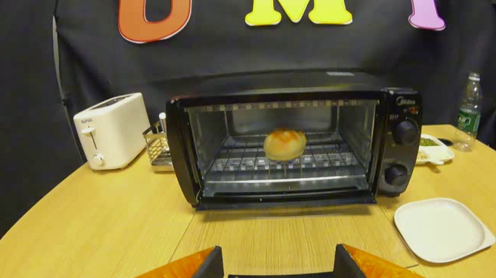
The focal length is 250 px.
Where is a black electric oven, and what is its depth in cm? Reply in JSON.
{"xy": [354, 114], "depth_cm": 38.1}
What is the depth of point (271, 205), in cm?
34.3
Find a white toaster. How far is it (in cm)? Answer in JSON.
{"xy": [111, 122], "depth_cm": 44.5}
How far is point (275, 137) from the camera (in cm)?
38.7
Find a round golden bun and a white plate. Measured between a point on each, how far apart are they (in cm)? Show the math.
Round golden bun: pixel (285, 141), depth: about 38.2 cm
White plate: pixel (443, 231), depth: about 26.7 cm
Gap in the image plane: about 25.8 cm
Depth gap = 38.2 - 26.7 = 11.5 cm
Total distance = sqrt(gap in the image plane^2 + depth gap^2) = sqrt(25.8^2 + 11.5^2) = 28.2 cm
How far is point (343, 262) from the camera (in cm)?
12.2
